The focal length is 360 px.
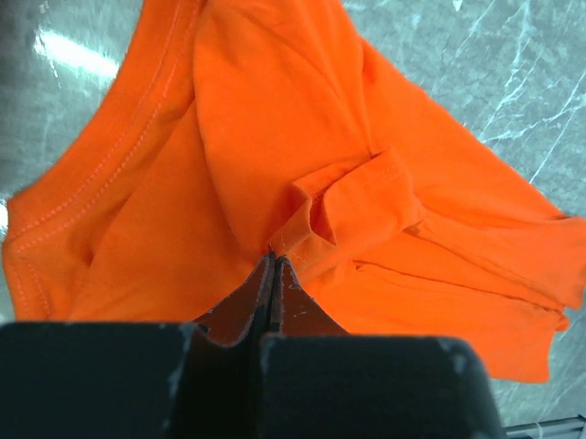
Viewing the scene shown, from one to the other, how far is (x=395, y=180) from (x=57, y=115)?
8.18 inches

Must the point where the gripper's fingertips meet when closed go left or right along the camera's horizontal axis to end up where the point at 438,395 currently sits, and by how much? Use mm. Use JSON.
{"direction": "right", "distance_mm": 18}

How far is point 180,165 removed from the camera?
0.679ft

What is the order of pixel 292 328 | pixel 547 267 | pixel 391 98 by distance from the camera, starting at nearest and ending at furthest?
1. pixel 292 328
2. pixel 391 98
3. pixel 547 267

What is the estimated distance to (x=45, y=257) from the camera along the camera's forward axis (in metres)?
0.187

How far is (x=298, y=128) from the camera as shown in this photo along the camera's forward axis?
225 millimetres

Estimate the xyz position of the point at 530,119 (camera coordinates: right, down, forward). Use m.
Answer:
(0.244, -0.105, 0.362)

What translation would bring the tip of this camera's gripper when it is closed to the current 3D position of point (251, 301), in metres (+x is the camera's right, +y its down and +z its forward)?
(-0.005, 0.004, -0.054)

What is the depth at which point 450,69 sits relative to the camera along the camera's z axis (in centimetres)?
29.6

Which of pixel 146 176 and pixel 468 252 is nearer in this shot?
pixel 146 176

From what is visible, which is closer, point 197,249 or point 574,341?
point 197,249

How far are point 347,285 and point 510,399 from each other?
0.387m

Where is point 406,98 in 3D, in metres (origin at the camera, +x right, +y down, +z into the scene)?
(0.087, -0.093, 0.269)

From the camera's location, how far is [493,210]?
0.347 m

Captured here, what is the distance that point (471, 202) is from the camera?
33.0 cm

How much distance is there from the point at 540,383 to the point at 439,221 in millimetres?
355

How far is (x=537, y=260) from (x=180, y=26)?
0.439 m

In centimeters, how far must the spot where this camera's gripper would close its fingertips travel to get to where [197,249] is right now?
8.9

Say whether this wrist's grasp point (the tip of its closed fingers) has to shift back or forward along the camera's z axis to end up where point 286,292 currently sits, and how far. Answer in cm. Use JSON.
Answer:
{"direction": "back", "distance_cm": 4.7}

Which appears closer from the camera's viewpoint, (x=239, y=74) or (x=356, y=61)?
(x=239, y=74)

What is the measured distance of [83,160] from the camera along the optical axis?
0.188 metres

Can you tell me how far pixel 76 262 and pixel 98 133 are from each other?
0.234 feet

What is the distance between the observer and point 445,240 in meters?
0.325

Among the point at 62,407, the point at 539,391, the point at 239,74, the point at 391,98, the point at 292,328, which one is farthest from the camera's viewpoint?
the point at 539,391

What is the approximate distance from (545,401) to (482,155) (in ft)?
1.510

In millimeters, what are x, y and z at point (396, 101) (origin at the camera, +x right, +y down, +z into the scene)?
(77, -88, 263)

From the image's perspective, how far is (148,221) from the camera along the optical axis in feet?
0.678
